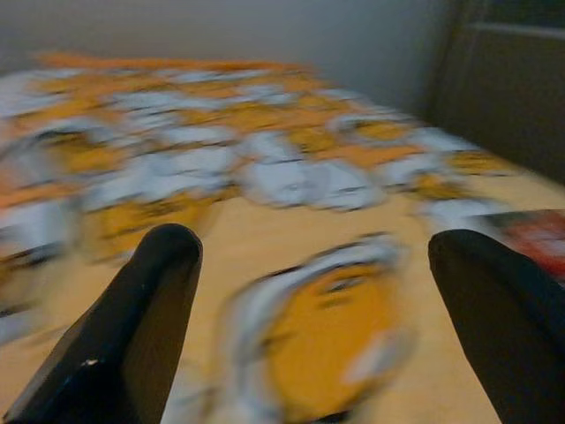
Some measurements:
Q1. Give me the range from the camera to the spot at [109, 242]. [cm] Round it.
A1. 34 cm

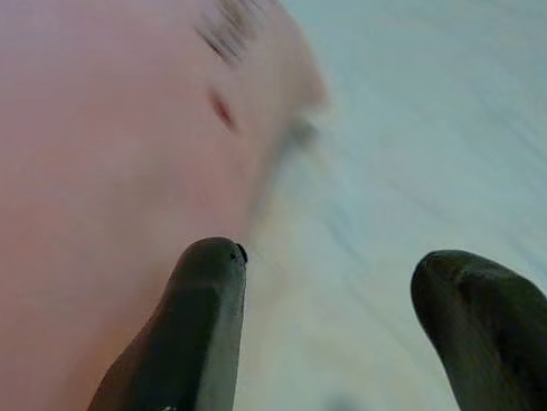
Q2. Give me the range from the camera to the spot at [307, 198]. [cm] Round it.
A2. 23 cm

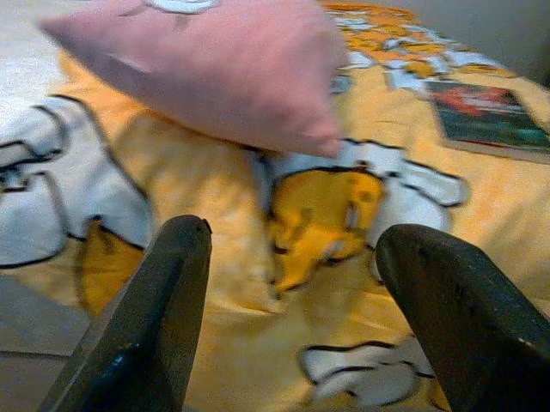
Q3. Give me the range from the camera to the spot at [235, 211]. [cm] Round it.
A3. 36 cm

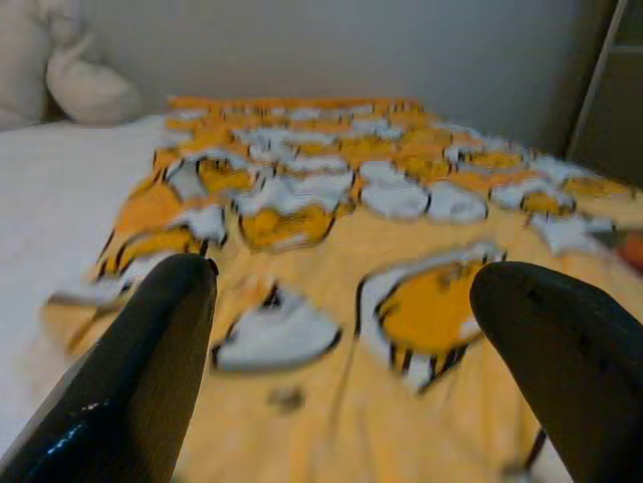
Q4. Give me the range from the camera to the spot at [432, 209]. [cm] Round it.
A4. 59 cm

